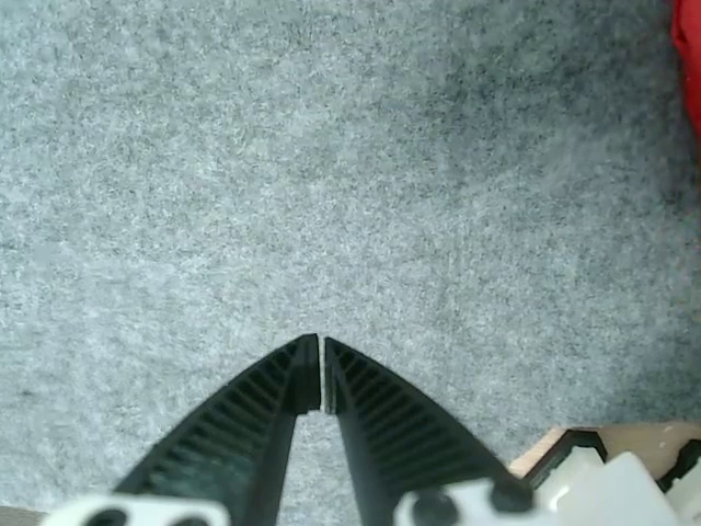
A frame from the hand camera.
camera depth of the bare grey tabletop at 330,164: 21 centimetres.
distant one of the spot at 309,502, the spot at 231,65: The spot at 309,502.
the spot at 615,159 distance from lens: 20 centimetres.
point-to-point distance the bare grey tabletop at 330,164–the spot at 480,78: 7 centimetres.
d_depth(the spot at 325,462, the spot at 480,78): 6 centimetres.
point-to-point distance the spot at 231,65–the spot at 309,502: 21 centimetres.
